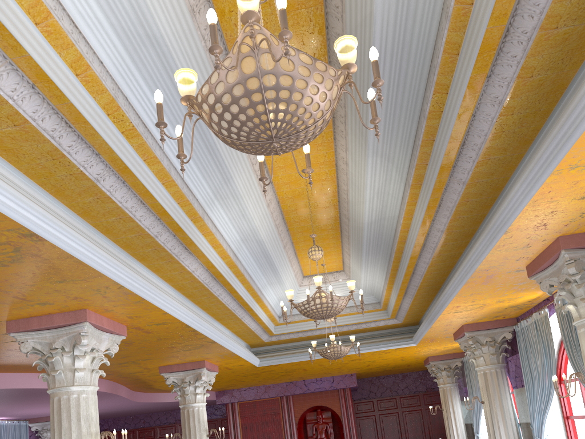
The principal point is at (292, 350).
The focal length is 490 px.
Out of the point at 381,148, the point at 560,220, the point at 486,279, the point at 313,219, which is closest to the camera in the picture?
the point at 560,220

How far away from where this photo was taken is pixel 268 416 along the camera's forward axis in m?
17.4

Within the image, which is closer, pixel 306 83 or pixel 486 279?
pixel 306 83

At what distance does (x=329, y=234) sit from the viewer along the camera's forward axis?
8.89 m

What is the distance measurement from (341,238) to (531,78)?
562cm

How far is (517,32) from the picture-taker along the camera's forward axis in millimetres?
3157

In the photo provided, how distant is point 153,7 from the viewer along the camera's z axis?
339cm

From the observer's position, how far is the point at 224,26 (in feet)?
13.6

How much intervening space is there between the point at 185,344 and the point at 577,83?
21.9 feet

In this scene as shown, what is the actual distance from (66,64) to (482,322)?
341 inches

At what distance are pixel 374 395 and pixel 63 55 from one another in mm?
16820

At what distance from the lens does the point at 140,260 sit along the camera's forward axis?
6059 millimetres

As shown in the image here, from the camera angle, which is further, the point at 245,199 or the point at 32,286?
the point at 245,199

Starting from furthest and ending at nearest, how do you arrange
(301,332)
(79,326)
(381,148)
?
(301,332) > (79,326) > (381,148)

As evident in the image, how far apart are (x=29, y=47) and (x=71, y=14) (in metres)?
0.43

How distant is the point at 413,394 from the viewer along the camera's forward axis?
1871 centimetres

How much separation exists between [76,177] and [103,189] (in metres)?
0.28

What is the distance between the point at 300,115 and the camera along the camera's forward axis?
2.23 m

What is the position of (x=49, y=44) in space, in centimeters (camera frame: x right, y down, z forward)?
(-154, -194, 310)

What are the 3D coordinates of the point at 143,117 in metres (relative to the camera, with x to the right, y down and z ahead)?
(-1.28, -2.00, 4.19)

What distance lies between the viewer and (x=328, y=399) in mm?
17196

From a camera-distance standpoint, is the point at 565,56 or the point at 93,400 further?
the point at 93,400

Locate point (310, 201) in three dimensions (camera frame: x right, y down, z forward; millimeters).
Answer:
(277, -2298, 7519)
